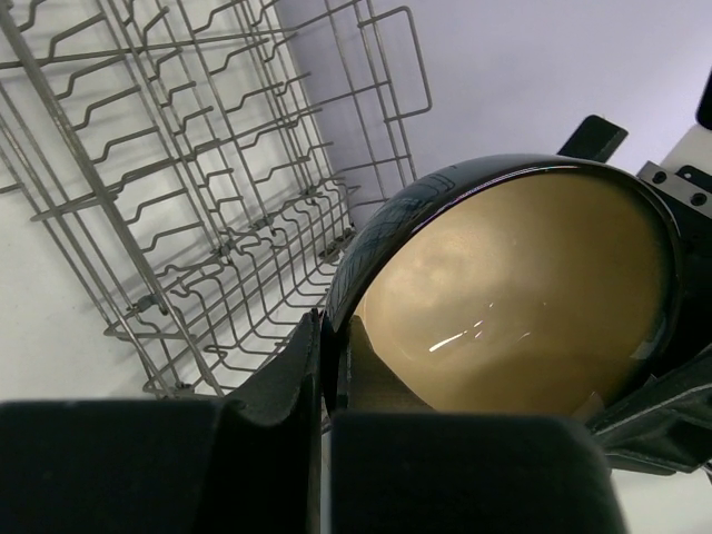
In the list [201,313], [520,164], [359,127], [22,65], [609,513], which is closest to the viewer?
[609,513]

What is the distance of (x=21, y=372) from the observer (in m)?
0.36

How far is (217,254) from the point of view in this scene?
1.718ft

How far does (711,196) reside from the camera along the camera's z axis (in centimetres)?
19.0

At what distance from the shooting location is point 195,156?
1.647 feet

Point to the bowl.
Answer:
(523,300)

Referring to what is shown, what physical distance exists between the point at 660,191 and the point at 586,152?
0.124 feet

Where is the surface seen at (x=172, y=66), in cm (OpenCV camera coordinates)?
(-20.5, -23.0, 48.8)

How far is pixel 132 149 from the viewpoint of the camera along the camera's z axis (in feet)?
1.47

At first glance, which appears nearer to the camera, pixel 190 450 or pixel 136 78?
pixel 190 450

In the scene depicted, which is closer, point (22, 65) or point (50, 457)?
point (50, 457)

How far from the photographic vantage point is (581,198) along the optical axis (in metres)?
0.14

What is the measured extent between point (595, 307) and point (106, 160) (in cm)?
43.9

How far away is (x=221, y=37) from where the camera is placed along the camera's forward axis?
53.5cm

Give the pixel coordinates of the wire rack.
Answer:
(200,167)

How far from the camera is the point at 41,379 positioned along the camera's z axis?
37.2 centimetres

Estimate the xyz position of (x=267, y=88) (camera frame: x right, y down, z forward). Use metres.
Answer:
(-0.119, -0.248, 0.592)

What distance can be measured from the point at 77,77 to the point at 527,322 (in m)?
0.45

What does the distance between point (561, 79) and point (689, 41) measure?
0.13 m
